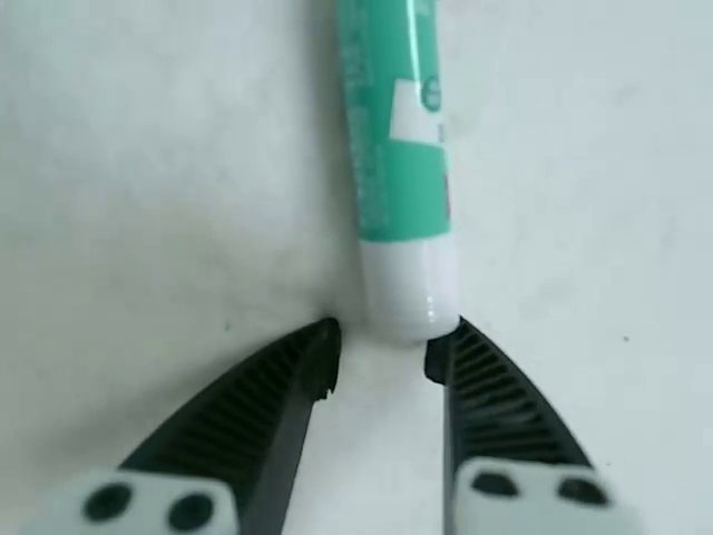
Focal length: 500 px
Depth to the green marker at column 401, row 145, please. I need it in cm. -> Approximately 12.7 centimetres.
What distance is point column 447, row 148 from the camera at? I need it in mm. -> Approximately 157 millimetres.
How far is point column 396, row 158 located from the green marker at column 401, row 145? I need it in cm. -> Approximately 0.4 centimetres.
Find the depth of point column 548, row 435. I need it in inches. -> Approximately 3.6 inches.
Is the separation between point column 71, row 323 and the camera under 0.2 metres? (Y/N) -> Y.
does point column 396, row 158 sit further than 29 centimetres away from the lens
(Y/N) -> N.
